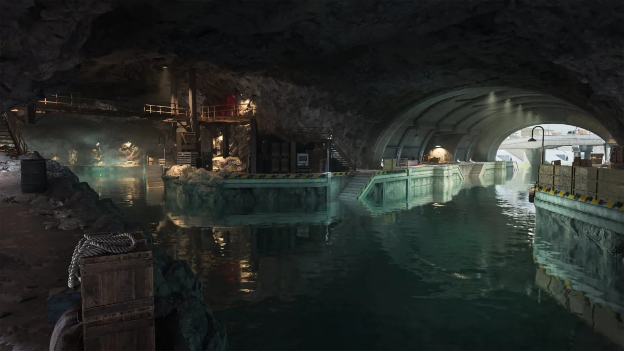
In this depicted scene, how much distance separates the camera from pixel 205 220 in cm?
1919

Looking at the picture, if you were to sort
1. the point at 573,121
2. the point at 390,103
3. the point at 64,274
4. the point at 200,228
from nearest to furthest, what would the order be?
the point at 64,274 < the point at 200,228 < the point at 390,103 < the point at 573,121

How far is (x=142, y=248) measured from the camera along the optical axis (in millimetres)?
4805

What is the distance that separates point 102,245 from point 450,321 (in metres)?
7.02

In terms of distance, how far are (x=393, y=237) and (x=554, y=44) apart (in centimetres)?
1312

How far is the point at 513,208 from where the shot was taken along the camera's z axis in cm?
2330

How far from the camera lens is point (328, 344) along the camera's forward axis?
7.41m

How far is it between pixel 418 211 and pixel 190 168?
54.8 ft

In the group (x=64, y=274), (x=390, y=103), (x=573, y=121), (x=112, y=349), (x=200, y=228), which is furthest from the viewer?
(x=573, y=121)

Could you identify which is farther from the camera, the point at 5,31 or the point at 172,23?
the point at 172,23

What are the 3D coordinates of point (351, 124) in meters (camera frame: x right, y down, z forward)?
(3.70, -4.80, 36.16)

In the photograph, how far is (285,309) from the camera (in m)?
8.89

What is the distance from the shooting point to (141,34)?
22297 mm

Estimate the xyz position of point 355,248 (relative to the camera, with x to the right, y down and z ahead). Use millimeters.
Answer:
(1603, 2687, 14180)

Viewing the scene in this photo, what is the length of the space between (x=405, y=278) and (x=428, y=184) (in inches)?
1182

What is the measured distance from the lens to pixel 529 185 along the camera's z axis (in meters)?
38.3

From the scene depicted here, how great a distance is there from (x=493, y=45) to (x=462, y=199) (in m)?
10.7

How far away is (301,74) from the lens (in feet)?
102

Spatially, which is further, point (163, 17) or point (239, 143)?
point (239, 143)

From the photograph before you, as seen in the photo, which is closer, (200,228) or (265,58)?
(200,228)

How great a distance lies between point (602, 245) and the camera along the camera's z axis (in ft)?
44.6

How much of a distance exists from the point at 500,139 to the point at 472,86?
3031 cm

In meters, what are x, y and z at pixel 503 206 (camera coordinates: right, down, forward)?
(11.96, 1.95, 23.97)
